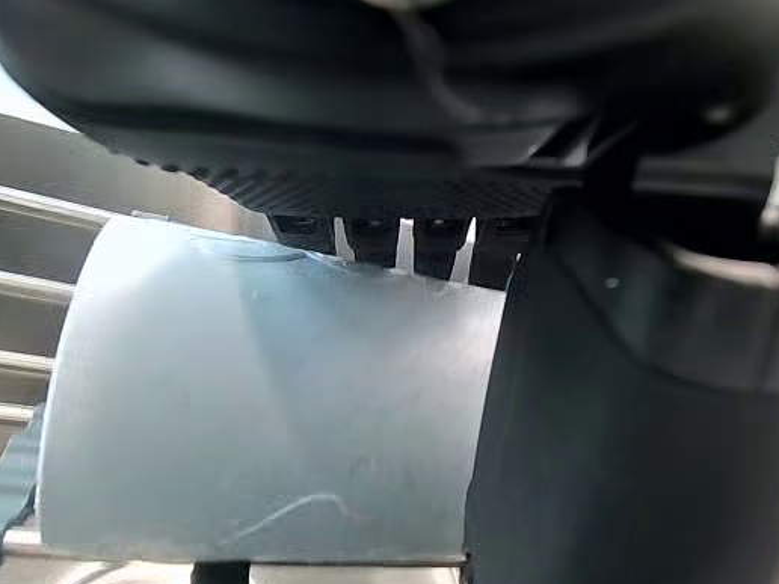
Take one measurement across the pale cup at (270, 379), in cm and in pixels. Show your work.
Physical span ≈ 5.7 cm
Edges: (241, 560), (292, 249)
Span in pixels = √((292 - 241)² + (560 - 249)²) = 315 px
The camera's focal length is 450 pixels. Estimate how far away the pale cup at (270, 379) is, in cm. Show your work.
Depth = focal length × physical span / span in pixels = 450 × 5.7 / 315 = 8.1 cm
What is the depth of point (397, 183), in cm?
6.7
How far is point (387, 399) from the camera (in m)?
0.082
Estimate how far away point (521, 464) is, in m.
0.064
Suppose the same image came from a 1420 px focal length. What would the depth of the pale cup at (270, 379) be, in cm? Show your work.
Depth = focal length × physical span / span in pixels = 1420 × 5.7 / 315 = 25.7 cm
